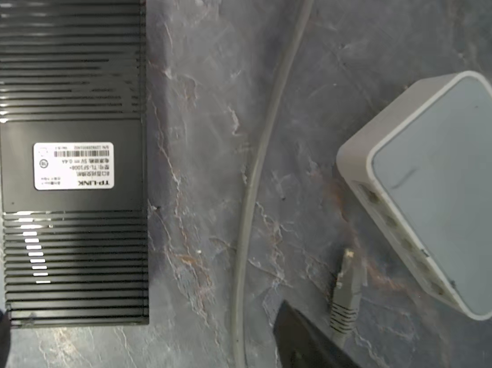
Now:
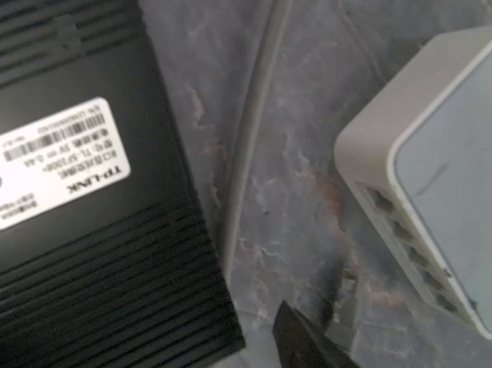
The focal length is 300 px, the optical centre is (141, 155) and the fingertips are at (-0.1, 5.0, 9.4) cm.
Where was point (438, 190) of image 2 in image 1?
[414, 188]
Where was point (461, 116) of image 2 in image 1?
[426, 135]
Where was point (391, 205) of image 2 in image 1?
[376, 197]
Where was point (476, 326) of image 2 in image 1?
[459, 304]
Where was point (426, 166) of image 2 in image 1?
[400, 168]
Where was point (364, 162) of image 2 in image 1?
[352, 163]
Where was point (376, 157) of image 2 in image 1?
[359, 159]
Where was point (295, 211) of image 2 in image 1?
[306, 200]
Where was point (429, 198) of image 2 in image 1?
[405, 192]
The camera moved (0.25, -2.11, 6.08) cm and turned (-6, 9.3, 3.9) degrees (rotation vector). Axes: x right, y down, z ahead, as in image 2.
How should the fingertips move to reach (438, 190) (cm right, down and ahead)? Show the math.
Same point in image 1: (414, 188)
Lens distortion: small
Without the rotation = (414, 188) rotated by (6, -9.3, -3.9) degrees = (336, 140)
Shift in x = 336 − 438 = -102 px
Pixels from centre = 336 − 141 = 195 px
Depth = (focal length × move right − pixels from centre × move ahead) / shift = (300 × 0.25 − 195 × 6.08) / (-102) = (75 − 1185.6) / (-102) = -1110.6 / (-102) = 10.9 cm
Right of the camera = (x − centre x) × depth / focal length = (438 − 141) × 10.9 / 300 = 10.8 cm
Down from the camera = (y − centre y) × depth / focal length = (190 − 155) × 10.9 / 300 = 1.3 cm
Offset = (right, down, depth) − fingertips = (10.8, 1.3, 10.9) − (-0.1, 5.0, 9.4) = (10.9, -3.7, 1.5) cm
Between the fingers? no
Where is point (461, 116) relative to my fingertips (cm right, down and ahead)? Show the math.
Same point in image 1: (426, 135)
Lens distortion: small
Without the rotation = (426, 135) rotated by (6, -9.3, -3.9) degrees = (346, 92)
Shift in x = 346 − 461 = -115 px
Pixels from centre = 346 − 141 = 205 px
Depth = (focal length × move right − pixels from centre × move ahead) / shift = (300 × 0.25 − 205 × 6.08) / (-115) = (75 − 1246.4) / (-115) = -1171.4 / (-115) = 10.2 cm
Right of the camera = (x − centre x) × depth / focal length = (461 − 141) × 10.2 / 300 = 10.9 cm
Down from the camera = (y − centre y) × depth / focal length = (116 − 155) × 10.2 / 300 = -1.3 cm
Offset = (right, down, depth) − fingertips = (10.9, -1.3, 10.2) − (-0.1, 5.0, 9.4) = (11.0, -6.3, 0.8) cm
Between the fingers? no
